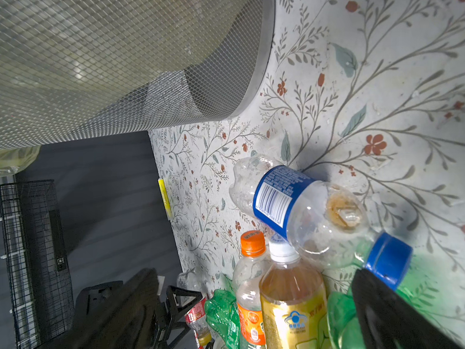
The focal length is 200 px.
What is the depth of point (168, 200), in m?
0.655
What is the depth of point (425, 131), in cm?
12.7
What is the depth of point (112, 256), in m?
0.622
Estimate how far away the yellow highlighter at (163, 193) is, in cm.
61.5
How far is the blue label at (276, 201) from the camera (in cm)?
16.6
